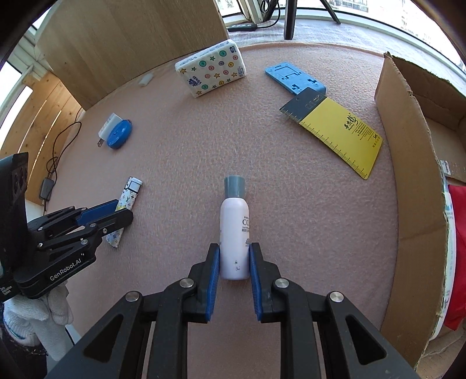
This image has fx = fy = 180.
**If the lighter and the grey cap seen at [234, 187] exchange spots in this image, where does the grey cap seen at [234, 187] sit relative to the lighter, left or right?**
left

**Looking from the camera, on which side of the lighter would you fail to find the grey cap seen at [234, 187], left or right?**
left

